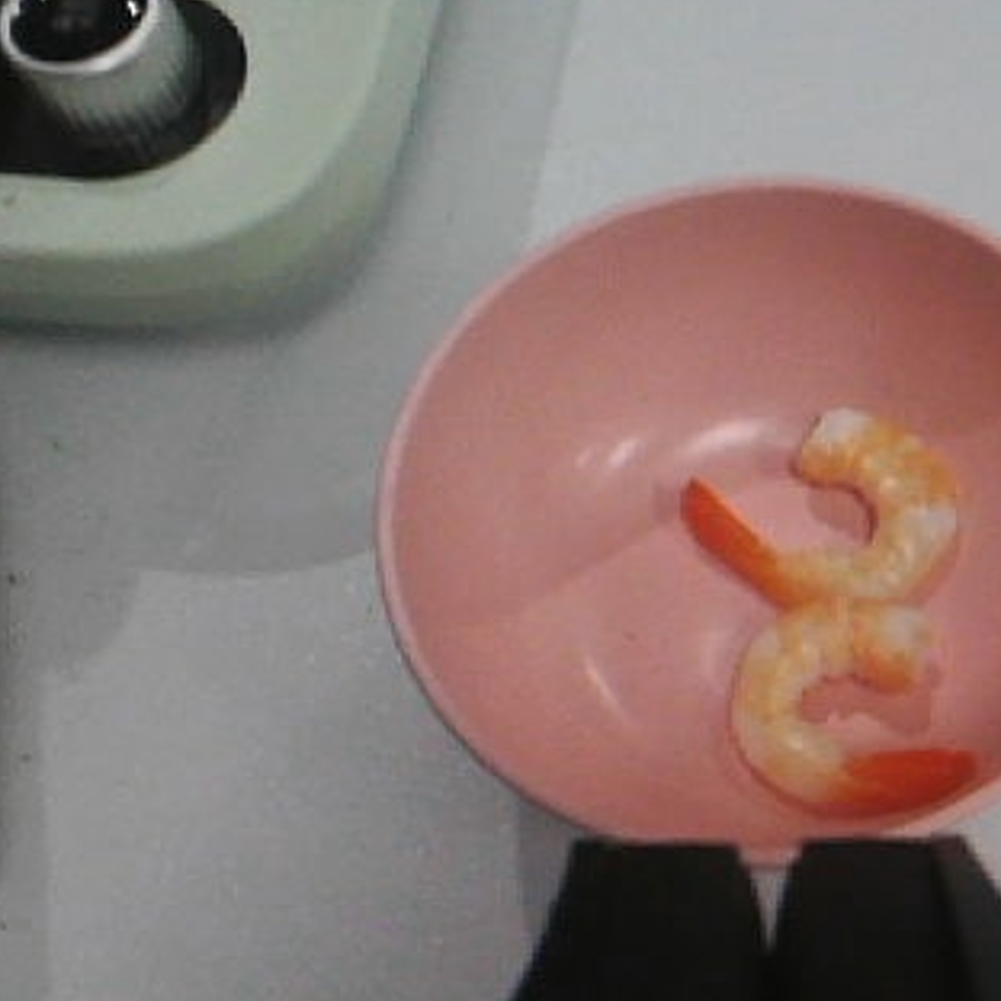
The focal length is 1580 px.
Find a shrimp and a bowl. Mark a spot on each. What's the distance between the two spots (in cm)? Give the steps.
Shrimp: pixel (855, 450), depth ≈ 32.1 cm
Bowl: pixel (681, 332), depth ≈ 31.7 cm
Gap across the image ≈ 4.2 cm
Depth gap = 32.1 − 31.7 = 0.4 cm
Straight-line distance = √(gap across the image² + depth gap²) = √(4.2² + 0.4²) = 4.2 cm
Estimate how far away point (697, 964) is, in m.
0.10
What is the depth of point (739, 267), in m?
0.31
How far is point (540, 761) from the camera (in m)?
0.27
